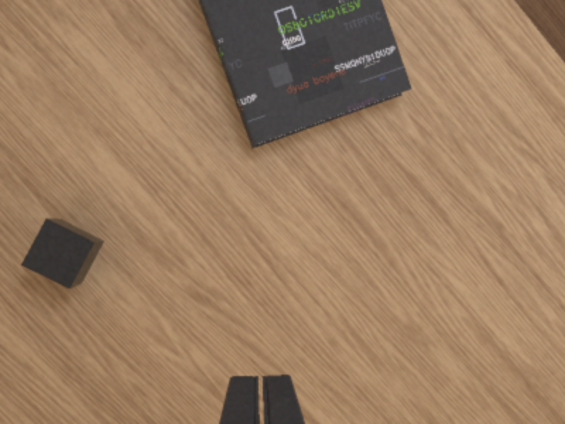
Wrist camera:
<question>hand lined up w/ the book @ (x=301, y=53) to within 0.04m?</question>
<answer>no</answer>
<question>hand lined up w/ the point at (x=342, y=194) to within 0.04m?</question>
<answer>no</answer>
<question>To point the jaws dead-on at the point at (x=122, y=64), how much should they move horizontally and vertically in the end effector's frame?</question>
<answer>0.108m to the left, 0.073m up</answer>
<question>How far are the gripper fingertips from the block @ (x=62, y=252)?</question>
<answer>0.271m</answer>
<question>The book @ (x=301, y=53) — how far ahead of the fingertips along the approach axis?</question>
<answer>0.316m</answer>
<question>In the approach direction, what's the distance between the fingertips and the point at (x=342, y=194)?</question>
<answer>0.299m</answer>
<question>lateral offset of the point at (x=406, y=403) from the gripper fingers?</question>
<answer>0.137m to the right</answer>
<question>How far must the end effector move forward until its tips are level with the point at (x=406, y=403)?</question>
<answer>0.241m</answer>
